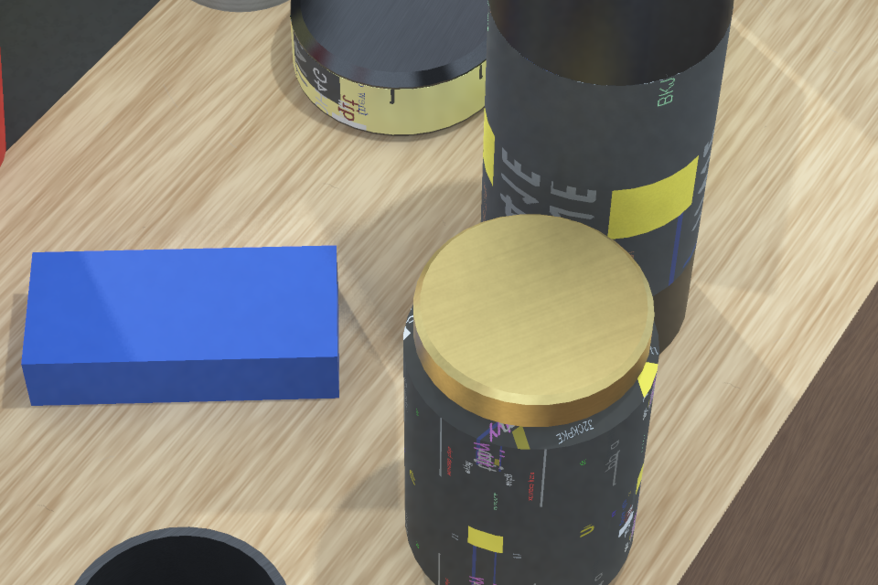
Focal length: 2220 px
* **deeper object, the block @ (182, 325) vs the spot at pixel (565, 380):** the block @ (182, 325)
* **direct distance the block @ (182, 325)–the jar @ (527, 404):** 0.180 m
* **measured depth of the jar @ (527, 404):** 0.628 m
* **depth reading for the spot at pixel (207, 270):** 0.781 m
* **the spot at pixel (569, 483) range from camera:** 0.657 m
